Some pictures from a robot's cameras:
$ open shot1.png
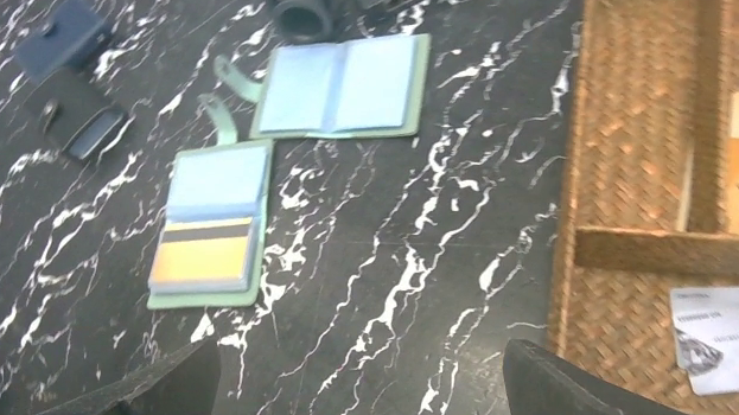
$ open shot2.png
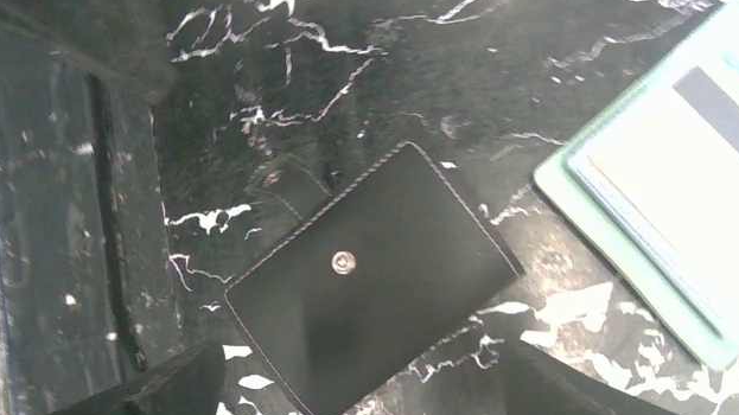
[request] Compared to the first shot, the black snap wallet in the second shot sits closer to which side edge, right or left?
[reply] right
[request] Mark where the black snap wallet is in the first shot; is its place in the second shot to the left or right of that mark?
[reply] right
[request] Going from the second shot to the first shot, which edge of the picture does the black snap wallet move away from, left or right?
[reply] right
